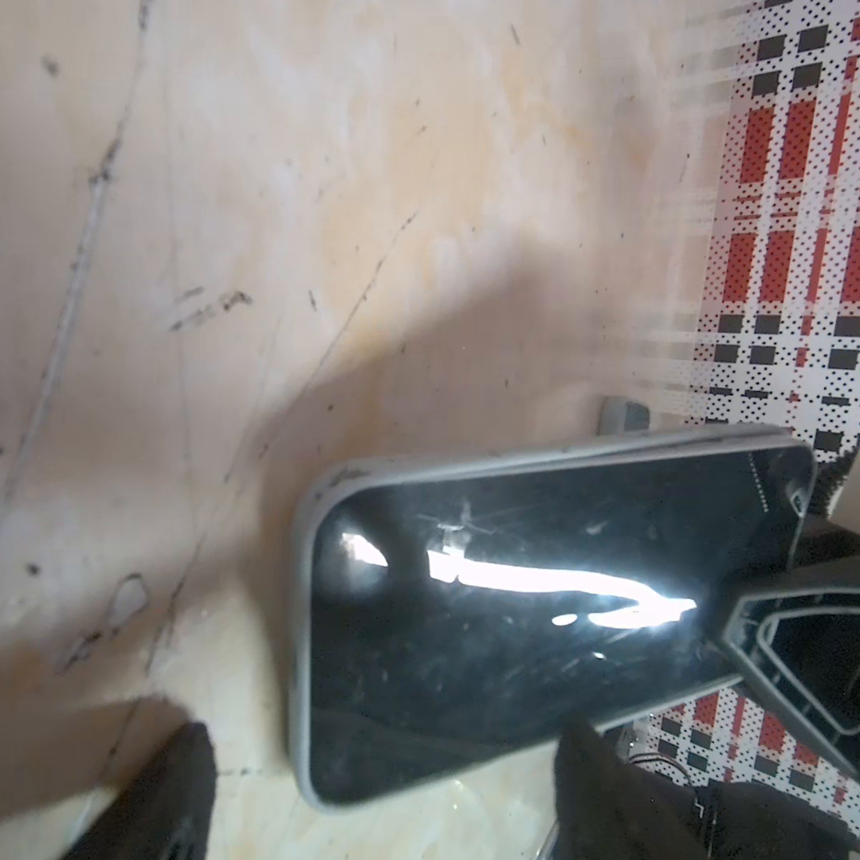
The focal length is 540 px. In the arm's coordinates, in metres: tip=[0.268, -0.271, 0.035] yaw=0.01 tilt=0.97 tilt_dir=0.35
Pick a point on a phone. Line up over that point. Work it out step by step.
Phone: at (507, 587)
Spot straight below the gripper: (302, 718)
Gap right in the picture ≈ 0.041 m
Gap up in the picture ≈ 0.017 m
Picture right, in the arm's axes = (cos(yaw), sin(yaw)) = (cos(0.01), sin(0.01)) = (1.000, 0.010)
Picture up, in the arm's axes = (-sin(yaw), cos(yaw)) = (-0.010, 1.000)
Move = gap right × picture right + gap up × picture up = 0.041 × (1.000, 0.010) + 0.017 × (-0.010, 1.000) = (0.041, 0.017) m
New position = tip + move = (0.268, -0.271) + (0.041, 0.017) = (0.309, -0.254) m
Distance to move = √(0.041² + 0.017²) = 0.044 m
Already lined up (within 0.02 m)? 0.044 ≥ 0.02, so no
